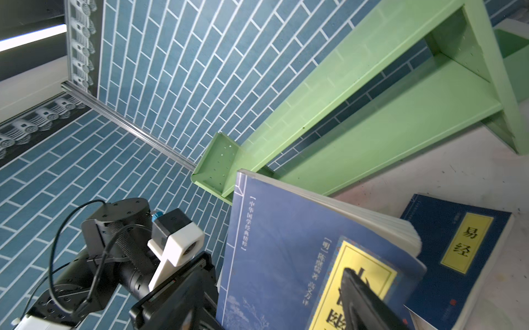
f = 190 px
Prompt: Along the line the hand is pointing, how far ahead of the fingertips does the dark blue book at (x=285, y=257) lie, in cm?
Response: 3.4

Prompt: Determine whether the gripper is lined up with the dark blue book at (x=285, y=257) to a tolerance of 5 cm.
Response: Yes.

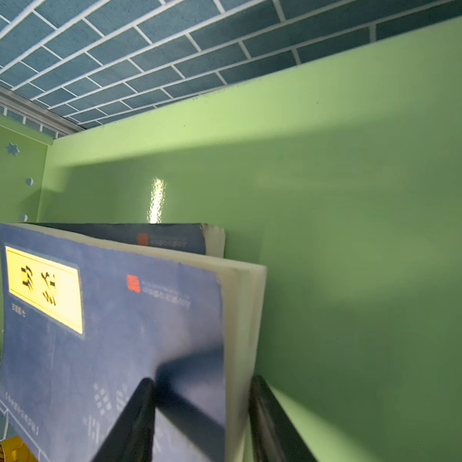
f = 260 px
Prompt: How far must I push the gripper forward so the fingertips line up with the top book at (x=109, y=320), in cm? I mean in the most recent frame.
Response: 2.1

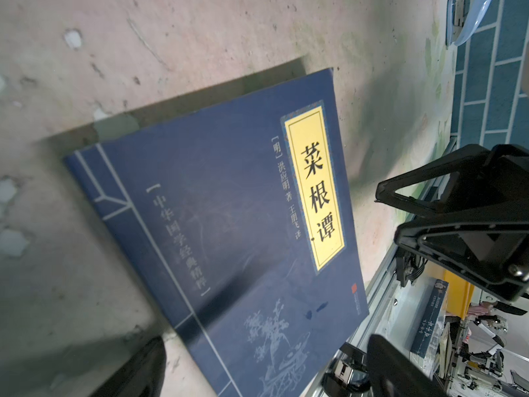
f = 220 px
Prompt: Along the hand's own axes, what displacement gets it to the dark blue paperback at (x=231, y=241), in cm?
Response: 1.4 to the left, 3.4 up and 2.3 forward

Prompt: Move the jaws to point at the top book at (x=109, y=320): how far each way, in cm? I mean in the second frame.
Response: 3.5 to the left and 1.3 up

